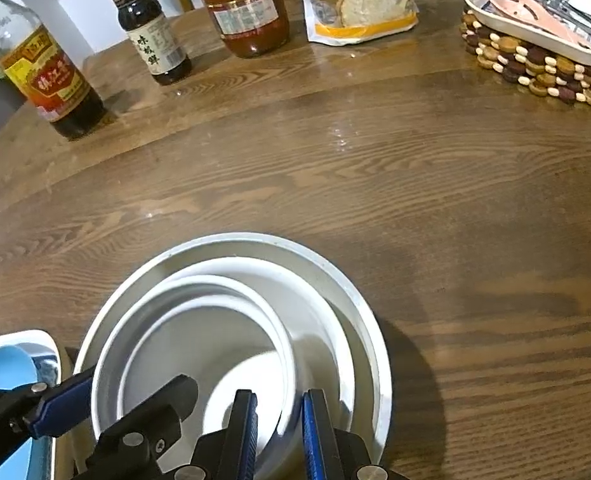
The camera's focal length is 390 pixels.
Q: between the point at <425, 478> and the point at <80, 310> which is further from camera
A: The point at <80, 310>
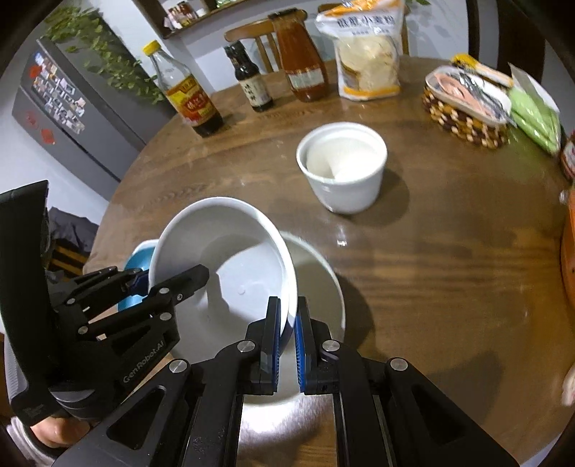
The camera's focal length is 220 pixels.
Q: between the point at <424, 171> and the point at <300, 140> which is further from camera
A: The point at <300, 140>
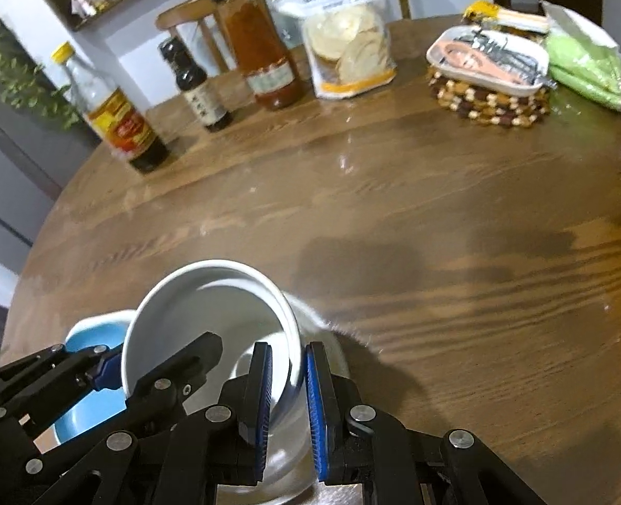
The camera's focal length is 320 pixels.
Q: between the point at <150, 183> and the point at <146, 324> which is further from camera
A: The point at <150, 183>
